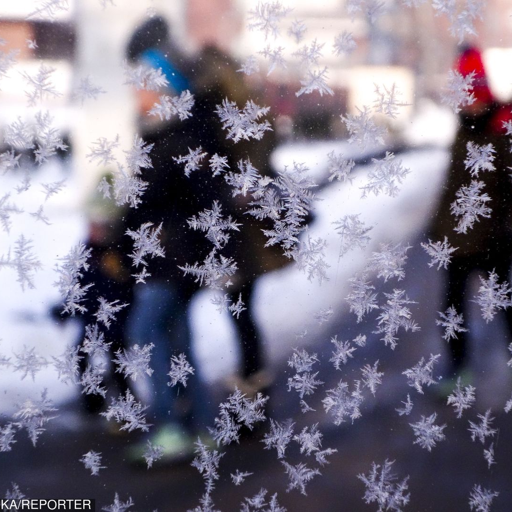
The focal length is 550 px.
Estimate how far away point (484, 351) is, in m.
2.46
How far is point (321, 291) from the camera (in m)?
2.42
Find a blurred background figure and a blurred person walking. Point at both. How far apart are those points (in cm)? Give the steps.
Blurred background figure: pixel (178, 250), depth ≈ 235.1 cm
Blurred person walking: pixel (185, 239), depth ≈ 234.7 cm
Offset across the image ≈ 5.2 cm
Depth offset = 235.1 - 234.7 = 0.4 cm
Straight-line distance = √(offset across the image² + depth offset²) = √(5.2² + 0.4²) = 5.2 cm
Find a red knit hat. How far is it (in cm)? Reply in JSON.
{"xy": [478, 69], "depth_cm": 229.1}
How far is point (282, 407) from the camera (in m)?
2.48
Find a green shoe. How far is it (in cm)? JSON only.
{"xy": [162, 447], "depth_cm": 244.9}
